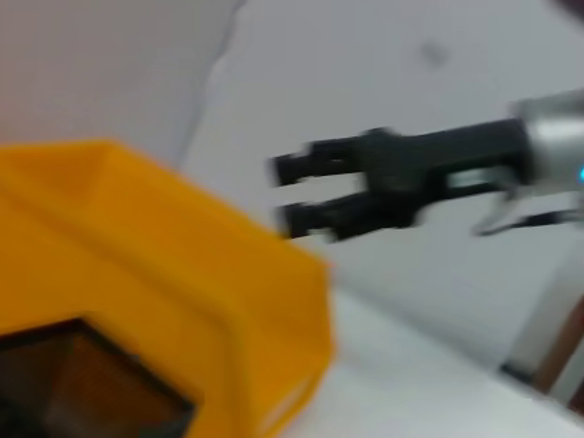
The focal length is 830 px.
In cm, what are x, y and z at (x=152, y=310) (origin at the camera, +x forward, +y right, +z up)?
(45.2, -7.6, -5.0)

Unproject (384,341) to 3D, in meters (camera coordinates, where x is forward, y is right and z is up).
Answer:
(0.771, 0.086, -0.115)

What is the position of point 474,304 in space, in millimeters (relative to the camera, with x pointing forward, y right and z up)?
(842, 185, -88)

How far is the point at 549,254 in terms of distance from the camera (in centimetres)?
81.1

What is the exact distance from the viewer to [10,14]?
20.29 inches

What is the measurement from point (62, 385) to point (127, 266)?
10.3 centimetres

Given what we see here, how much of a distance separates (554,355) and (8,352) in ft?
7.767

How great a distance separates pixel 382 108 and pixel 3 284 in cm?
44.9

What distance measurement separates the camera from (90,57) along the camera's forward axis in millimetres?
626

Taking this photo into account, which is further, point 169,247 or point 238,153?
point 238,153

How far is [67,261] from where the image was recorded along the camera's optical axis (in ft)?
1.528

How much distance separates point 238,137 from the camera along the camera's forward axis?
2.862ft

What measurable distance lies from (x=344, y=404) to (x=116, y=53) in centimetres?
32.5

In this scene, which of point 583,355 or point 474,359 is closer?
point 474,359

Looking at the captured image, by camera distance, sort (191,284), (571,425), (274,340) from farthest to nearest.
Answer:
(571,425)
(274,340)
(191,284)

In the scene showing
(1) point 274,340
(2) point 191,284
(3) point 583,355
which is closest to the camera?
(2) point 191,284

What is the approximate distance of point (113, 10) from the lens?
62.4cm

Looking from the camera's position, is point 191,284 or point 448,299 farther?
point 448,299

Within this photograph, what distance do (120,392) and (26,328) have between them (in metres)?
0.048

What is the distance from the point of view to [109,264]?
0.456 meters

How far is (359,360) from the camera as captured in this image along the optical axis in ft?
2.334

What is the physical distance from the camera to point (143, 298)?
0.452 meters

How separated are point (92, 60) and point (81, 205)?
0.393 feet
